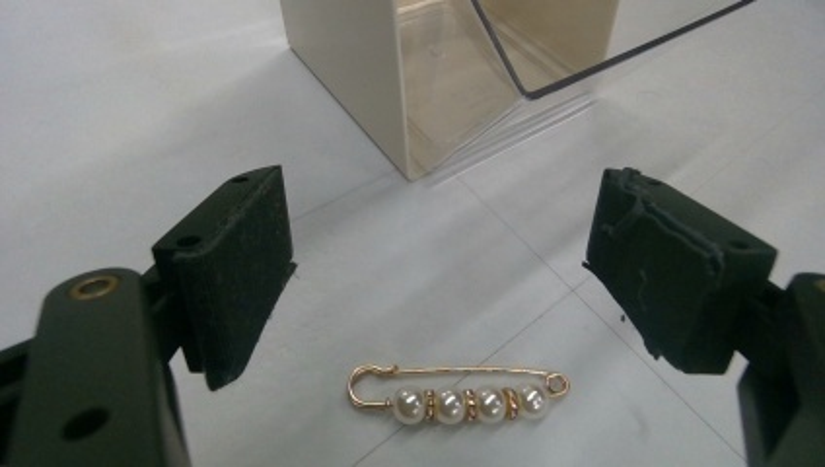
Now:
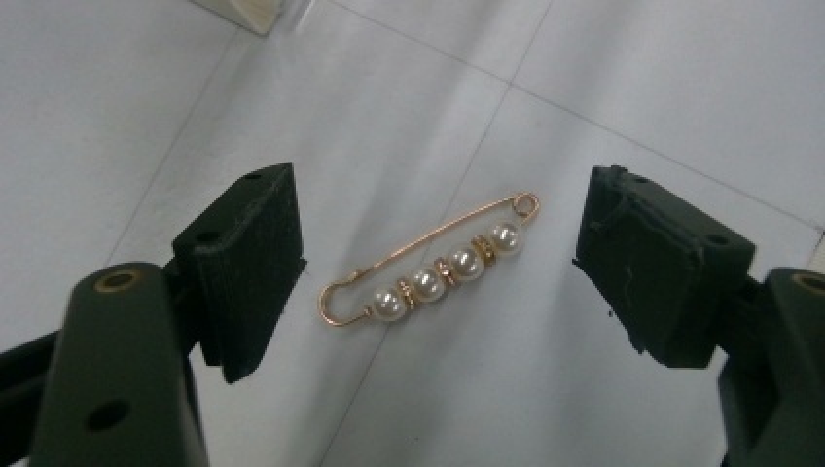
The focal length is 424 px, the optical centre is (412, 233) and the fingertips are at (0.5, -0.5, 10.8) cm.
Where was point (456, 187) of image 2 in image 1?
[502, 344]
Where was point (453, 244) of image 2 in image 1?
[485, 384]
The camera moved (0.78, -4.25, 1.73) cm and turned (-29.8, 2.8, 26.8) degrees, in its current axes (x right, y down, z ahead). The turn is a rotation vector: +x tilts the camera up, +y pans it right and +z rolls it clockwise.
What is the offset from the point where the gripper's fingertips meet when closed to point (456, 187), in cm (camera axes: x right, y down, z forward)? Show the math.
Same point in image 1: (502, 344)
Lens distortion: small
With the camera's turn undone = (502, 344) rotated by (29.8, -2.8, -26.8) degrees = (471, 77)
Parallax in y = 77 - 187 = -110 px
Pixels from centre = 77 - 233 = -156 px
Depth = (focal length * move down - pixels from centre * move ahead) / parallax = (424 * (-4.25) - (-156) * 1.73) / (-110) = (-1802 - (-269.88)) / (-110) = -1532.12 / (-110) = 13.9 cm
Right of the camera = (x - centre x) * depth / focal length = (456 - 412) * 13.9 / 424 = 1.4 cm
Down from the camera = (y - centre y) * depth / focal length = (187 - 233) * 13.9 / 424 = -1.5 cm
Offset = (right, down, depth) - fingertips = (1.4, -1.5, 13.9) - (0.5, -0.5, 10.8) = (0.9, -1.0, 3.1) cm
Would closing now pinch that exact spot? no
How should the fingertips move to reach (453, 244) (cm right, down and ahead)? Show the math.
Same point in image 1: (485, 384)
Lens distortion: small
With the camera's turn undone = (485, 384) rotated by (29.8, -2.8, -26.8) degrees = (470, 121)
Parallax in y = 121 - 244 = -123 px
Pixels from centre = 121 - 233 = -112 px
Depth = (focal length * move down - pixels from centre * move ahead) / parallax = (424 * (-4.25) - (-112) * 1.73) / (-123) = (-1802 - (-193.76)) / (-123) = -1608.24 / (-123) = 13.1 cm
Right of the camera = (x - centre x) * depth / focal length = (453 - 412) * 13.1 / 424 = 1.3 cm
Down from the camera = (y - centre y) * depth / focal length = (244 - 233) * 13.1 / 424 = 0.3 cm
Offset = (right, down, depth) - fingertips = (1.3, 0.3, 13.1) - (0.5, -0.5, 10.8) = (0.8, 0.8, 2.3) cm
Would closing now pinch that exact spot? no
